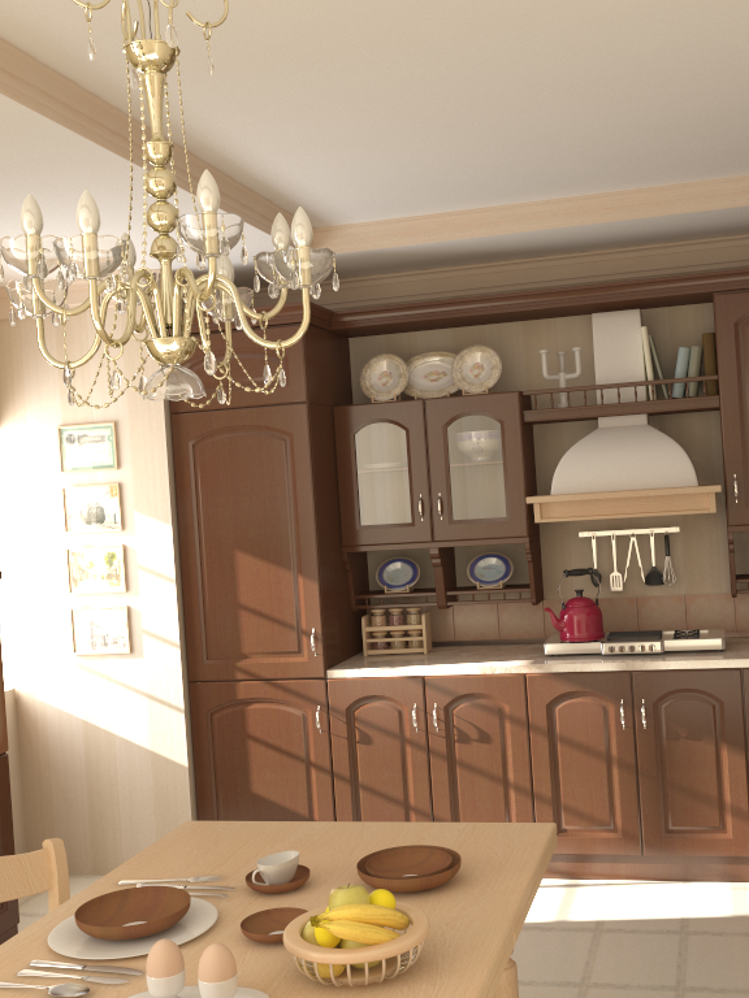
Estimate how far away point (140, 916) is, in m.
2.07
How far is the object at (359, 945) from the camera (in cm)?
182.9
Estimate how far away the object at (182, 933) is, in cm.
208.8
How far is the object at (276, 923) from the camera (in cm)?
201.7
